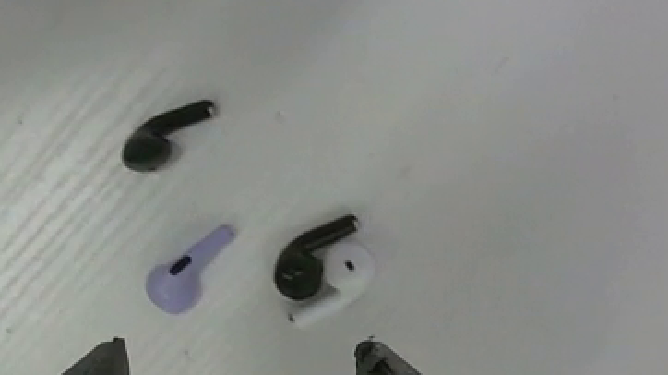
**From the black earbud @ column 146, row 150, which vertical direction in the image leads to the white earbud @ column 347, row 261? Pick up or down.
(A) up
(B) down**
(B) down

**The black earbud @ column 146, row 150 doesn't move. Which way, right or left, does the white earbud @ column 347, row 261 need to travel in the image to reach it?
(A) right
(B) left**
(B) left

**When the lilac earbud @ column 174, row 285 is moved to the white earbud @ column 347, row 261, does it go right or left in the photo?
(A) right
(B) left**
(A) right

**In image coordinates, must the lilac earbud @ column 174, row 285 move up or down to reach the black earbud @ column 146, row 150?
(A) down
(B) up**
(B) up

